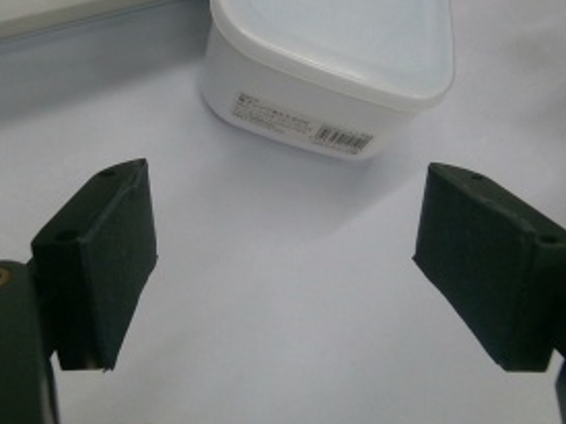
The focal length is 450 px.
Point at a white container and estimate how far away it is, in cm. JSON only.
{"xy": [330, 44], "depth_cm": 18.5}
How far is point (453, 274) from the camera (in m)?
0.10
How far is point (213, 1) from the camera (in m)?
0.18
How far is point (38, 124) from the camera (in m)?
0.20
